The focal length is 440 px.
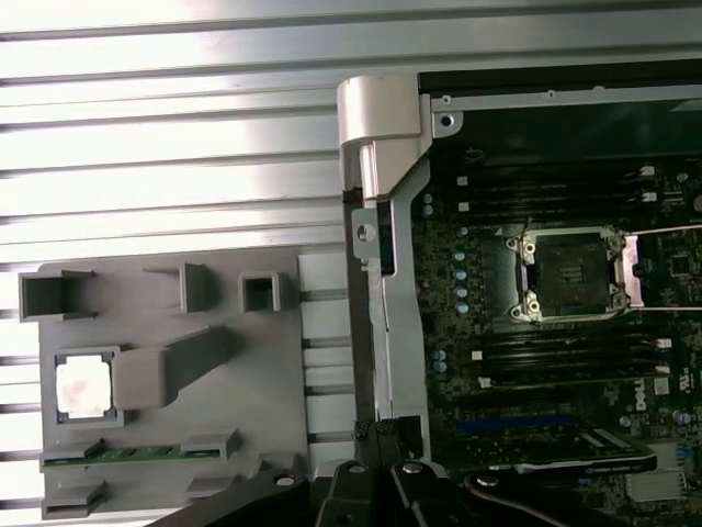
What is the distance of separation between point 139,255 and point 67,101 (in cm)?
14.9

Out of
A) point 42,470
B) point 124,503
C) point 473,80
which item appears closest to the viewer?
point 473,80

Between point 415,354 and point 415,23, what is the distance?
1.020 ft

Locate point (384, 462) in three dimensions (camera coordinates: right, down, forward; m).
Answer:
(0.010, 0.056, 0.125)

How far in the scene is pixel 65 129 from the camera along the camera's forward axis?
1.223 ft

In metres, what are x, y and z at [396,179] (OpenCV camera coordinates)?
(0.022, -0.041, 0.203)

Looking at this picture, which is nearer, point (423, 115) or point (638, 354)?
point (423, 115)

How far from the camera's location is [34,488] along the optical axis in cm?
36.1

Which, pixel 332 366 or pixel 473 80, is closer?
pixel 473 80

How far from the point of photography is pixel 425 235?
350 mm

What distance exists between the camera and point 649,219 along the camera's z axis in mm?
353

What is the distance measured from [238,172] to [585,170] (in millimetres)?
287

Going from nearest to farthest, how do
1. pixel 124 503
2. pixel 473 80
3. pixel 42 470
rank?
pixel 473 80, pixel 42 470, pixel 124 503

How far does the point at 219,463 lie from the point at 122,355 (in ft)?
0.580

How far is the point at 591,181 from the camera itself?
0.351 metres

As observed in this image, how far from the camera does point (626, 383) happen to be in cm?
34.9

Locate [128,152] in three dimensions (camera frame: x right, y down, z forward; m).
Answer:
(-0.189, -0.100, 0.372)

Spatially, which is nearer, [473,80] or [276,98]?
[473,80]

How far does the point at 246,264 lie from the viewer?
36.5 cm

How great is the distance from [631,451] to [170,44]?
47.2 centimetres

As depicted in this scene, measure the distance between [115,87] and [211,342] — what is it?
0.785 feet

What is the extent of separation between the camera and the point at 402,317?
0.202 meters

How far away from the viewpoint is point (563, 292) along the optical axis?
34.8 centimetres
